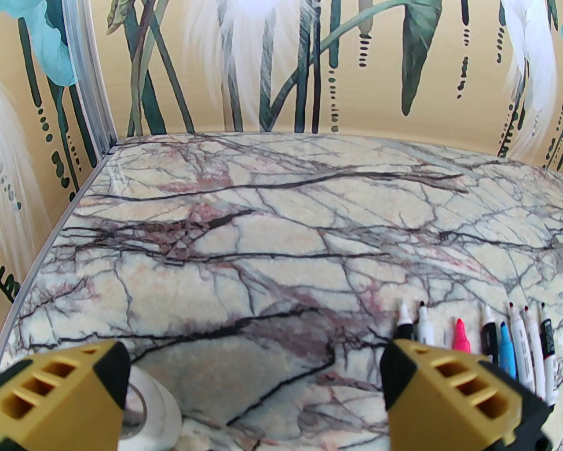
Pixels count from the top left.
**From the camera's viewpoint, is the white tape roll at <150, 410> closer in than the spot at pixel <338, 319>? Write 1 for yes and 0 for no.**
1

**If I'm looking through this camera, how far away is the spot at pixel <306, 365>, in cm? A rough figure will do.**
~18 centimetres

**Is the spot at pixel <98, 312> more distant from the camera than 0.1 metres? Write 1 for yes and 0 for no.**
1

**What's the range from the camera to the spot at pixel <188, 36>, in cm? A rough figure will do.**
~36 centimetres

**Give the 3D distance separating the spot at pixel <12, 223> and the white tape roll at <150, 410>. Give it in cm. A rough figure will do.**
~30 centimetres

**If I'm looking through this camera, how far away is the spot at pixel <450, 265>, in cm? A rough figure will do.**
~24 centimetres

